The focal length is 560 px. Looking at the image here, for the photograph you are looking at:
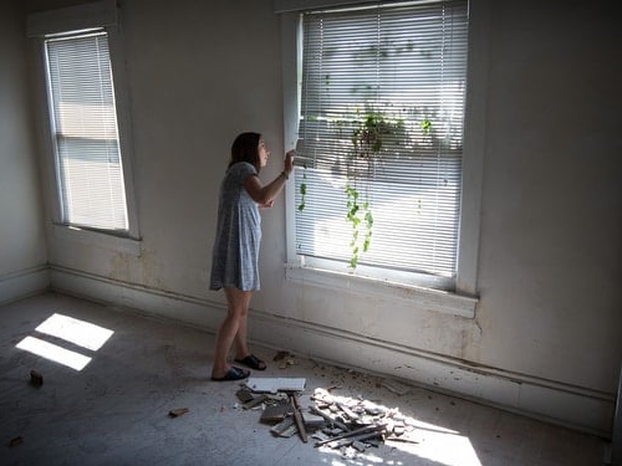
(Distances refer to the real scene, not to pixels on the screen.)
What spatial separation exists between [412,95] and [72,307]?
3.74m

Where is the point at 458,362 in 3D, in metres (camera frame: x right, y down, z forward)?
(0.93, 0.82, 3.62)

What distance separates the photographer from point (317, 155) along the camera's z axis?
3834mm

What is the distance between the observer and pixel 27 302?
5373 mm

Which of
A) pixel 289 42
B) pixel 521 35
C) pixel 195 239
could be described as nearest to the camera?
pixel 521 35

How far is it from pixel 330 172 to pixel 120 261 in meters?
2.46

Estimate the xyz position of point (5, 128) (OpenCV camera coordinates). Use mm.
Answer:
(-2943, -1008, 5232)

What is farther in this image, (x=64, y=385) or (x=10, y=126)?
(x=10, y=126)

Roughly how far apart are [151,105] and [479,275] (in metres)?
2.93

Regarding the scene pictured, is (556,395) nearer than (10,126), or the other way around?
(556,395)

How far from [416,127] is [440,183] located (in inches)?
14.8

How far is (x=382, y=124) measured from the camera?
358 centimetres

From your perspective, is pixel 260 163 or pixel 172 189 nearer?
pixel 260 163

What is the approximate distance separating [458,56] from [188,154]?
2.23 metres

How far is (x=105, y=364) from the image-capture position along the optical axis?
4.09 metres

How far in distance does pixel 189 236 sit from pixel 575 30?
3102mm

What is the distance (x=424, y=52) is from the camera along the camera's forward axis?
337cm

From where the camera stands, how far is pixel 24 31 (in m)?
5.27

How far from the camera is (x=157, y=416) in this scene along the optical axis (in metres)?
3.41

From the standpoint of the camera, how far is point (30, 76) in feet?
17.6

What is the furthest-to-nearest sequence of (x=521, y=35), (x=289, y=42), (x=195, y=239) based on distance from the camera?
1. (x=195, y=239)
2. (x=289, y=42)
3. (x=521, y=35)

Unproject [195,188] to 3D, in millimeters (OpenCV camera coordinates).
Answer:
(-942, -366, 4533)

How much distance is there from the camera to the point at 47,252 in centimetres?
573
